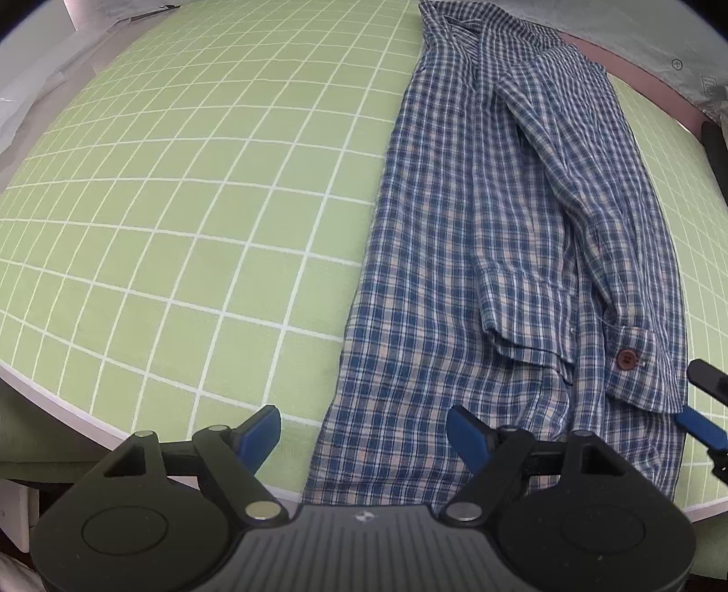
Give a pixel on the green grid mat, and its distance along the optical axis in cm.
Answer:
(191, 191), 21.0 cm

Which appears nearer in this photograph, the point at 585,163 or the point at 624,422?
the point at 624,422

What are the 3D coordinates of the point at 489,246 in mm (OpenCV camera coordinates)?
(78, -49, 194)

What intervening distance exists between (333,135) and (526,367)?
0.700 feet

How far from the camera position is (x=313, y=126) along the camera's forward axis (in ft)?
0.774

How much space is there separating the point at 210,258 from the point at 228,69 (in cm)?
25.1

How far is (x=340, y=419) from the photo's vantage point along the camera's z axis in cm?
16.2

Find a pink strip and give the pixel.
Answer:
(637, 78)

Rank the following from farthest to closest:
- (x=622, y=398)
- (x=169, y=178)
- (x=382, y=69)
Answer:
(x=382, y=69), (x=169, y=178), (x=622, y=398)

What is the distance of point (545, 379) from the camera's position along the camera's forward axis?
0.542ft

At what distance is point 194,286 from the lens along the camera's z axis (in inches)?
7.36

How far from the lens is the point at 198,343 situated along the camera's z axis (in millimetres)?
176

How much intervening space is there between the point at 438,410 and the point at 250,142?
23.3cm

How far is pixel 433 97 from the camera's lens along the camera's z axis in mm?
238

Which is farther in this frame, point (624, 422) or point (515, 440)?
point (624, 422)

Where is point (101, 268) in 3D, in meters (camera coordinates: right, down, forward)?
(-0.186, -0.040, 0.187)

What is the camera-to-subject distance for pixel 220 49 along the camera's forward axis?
28.7 centimetres

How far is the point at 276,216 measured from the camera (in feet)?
0.674

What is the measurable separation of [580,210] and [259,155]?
0.237 metres

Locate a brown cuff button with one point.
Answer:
(627,359)
